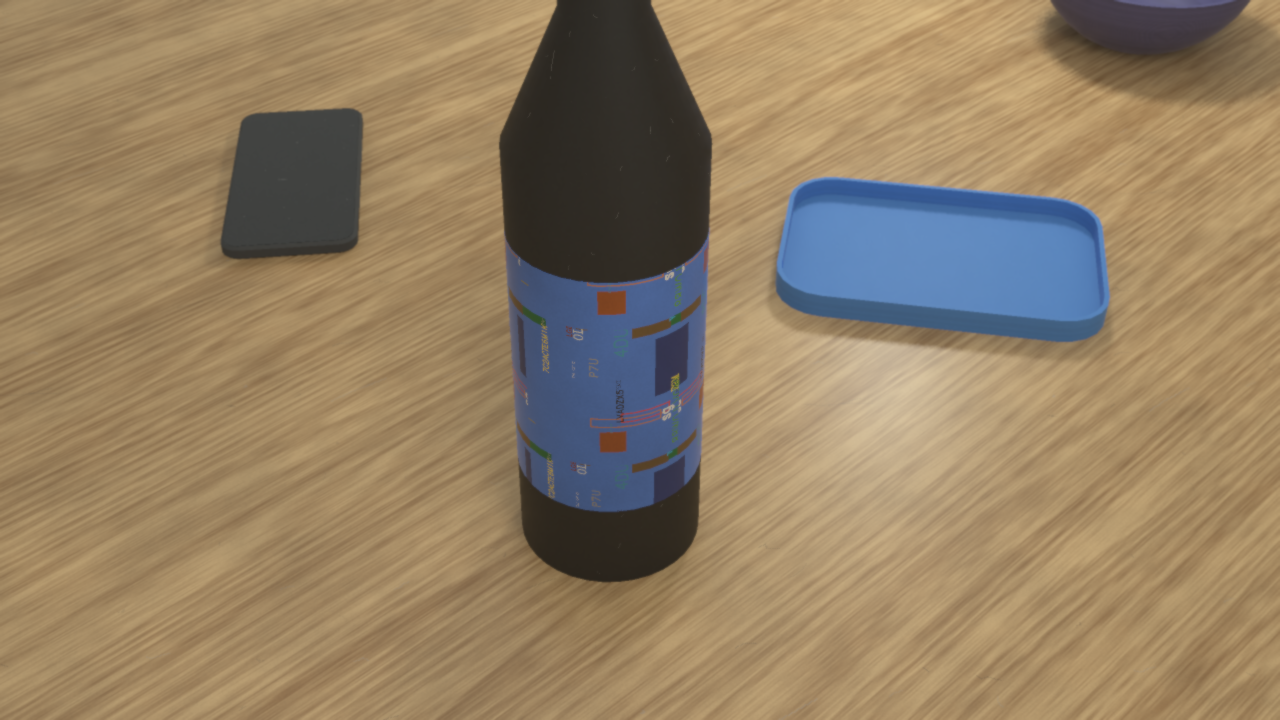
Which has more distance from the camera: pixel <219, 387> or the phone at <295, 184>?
Looks like the phone at <295, 184>.
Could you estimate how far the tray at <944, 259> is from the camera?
About 81.5 centimeters.
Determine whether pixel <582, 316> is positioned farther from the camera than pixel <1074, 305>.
nope
